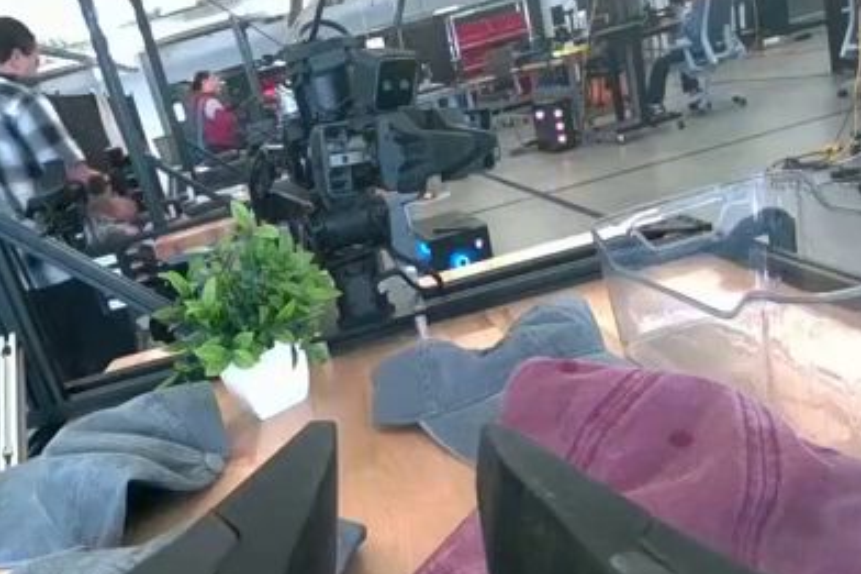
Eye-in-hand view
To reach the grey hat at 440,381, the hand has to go right.
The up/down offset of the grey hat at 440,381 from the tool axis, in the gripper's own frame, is 0.15 metres down.
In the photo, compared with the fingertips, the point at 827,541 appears lower.
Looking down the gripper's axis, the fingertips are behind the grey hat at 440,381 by 0.38 metres.
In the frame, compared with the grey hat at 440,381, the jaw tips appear lower.
